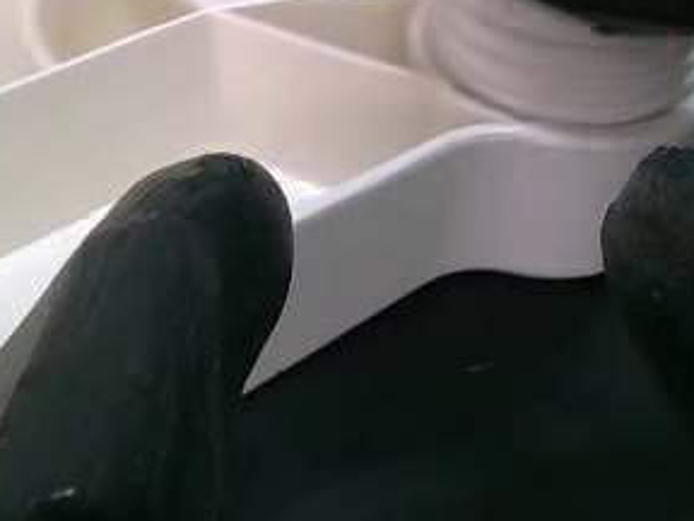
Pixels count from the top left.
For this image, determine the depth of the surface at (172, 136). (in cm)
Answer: 15.6 cm
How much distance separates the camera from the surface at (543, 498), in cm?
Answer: 14.1 cm
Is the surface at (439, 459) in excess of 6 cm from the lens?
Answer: Yep
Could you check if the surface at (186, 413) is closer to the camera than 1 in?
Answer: Nope
